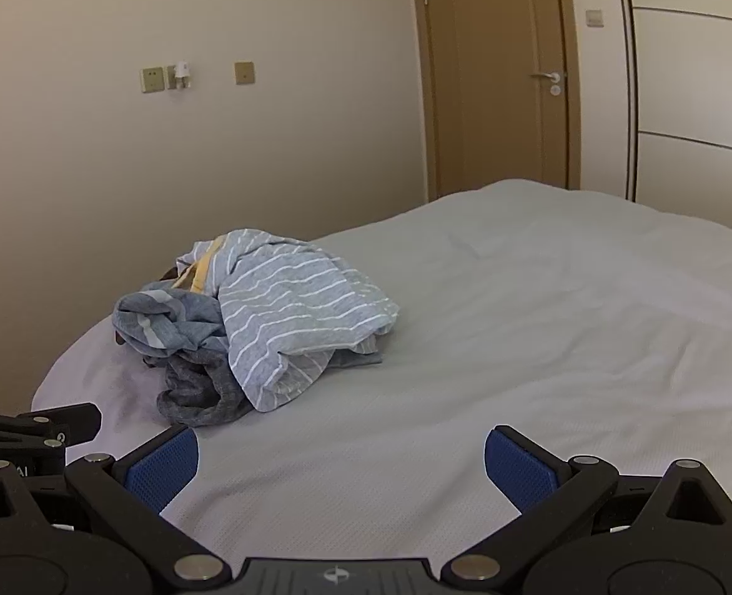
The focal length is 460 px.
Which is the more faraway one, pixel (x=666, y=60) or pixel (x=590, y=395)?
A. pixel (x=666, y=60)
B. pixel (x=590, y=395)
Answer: A. pixel (x=666, y=60)
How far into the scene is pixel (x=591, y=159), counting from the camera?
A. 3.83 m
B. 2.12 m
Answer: B. 2.12 m
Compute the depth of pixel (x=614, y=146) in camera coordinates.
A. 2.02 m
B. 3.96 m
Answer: A. 2.02 m
